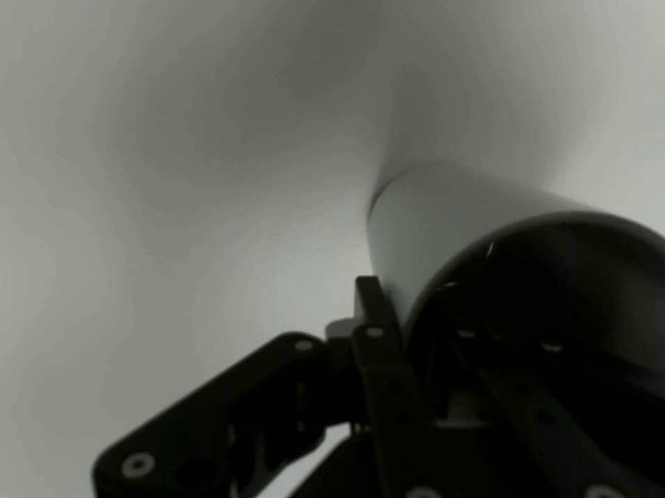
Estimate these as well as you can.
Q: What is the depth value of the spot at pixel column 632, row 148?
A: 10.1 inches
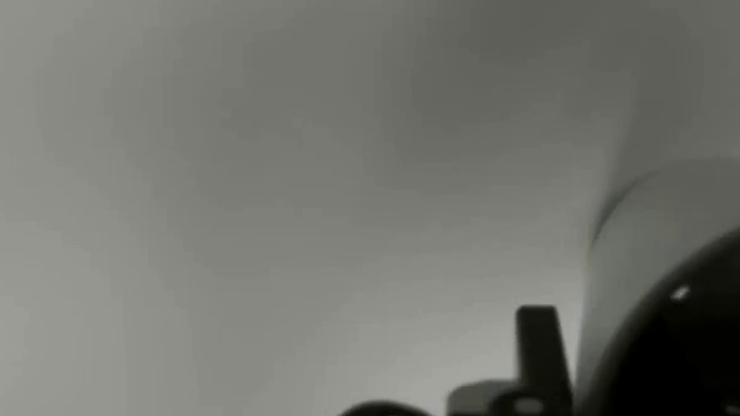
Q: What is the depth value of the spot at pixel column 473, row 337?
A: 10.8 inches
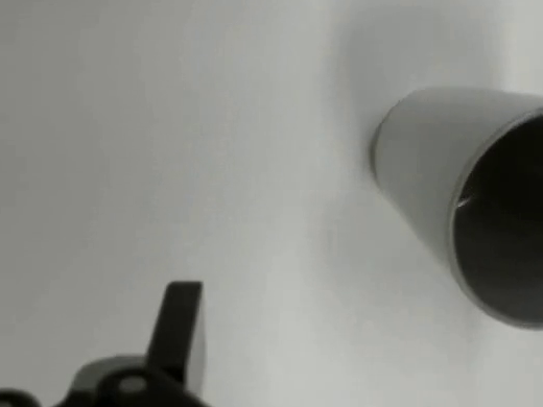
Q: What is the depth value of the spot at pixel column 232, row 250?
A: 15.9 inches
